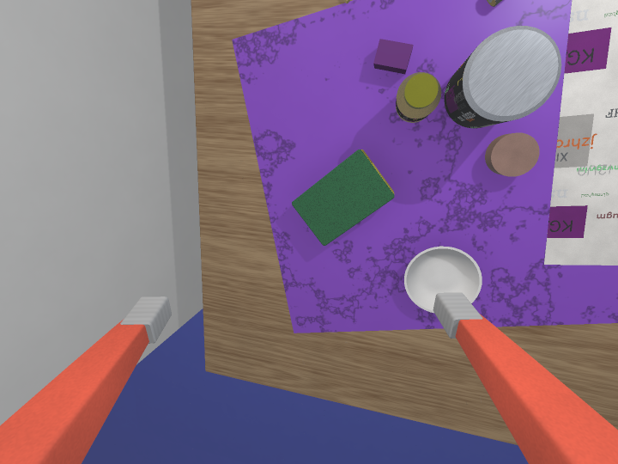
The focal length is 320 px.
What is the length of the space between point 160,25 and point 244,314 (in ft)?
1.722

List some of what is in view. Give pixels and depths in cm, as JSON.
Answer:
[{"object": "block", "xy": [392, 56], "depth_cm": 35.7}, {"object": "bottle", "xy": [417, 96], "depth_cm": 30.0}, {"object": "can", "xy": [504, 78], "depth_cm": 26.6}, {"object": "bowl", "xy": [441, 276], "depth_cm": 42.5}, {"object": "cylinder", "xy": [512, 154], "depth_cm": 35.2}, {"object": "sponge", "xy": [343, 198], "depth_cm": 39.7}]

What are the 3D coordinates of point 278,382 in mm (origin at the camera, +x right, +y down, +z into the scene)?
(-52, 258, 542)

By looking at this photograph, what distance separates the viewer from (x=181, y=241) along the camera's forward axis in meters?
0.690

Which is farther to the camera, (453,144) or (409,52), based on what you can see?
(453,144)

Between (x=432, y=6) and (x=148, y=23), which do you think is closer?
(x=432, y=6)

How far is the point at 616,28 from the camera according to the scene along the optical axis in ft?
1.060

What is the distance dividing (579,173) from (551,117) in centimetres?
7.2

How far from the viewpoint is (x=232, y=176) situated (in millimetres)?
468

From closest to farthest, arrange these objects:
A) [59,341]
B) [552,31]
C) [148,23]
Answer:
[552,31] → [59,341] → [148,23]

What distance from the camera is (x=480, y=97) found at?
0.896ft

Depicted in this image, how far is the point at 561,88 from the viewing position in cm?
34.6

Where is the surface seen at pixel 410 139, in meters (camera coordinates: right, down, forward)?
(0.128, -0.116, 0.396)

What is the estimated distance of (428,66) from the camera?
1.219ft

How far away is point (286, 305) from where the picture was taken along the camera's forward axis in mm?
500

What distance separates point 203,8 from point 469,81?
355mm

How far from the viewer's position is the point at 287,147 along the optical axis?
0.436 m

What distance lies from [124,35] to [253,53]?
9.24 inches
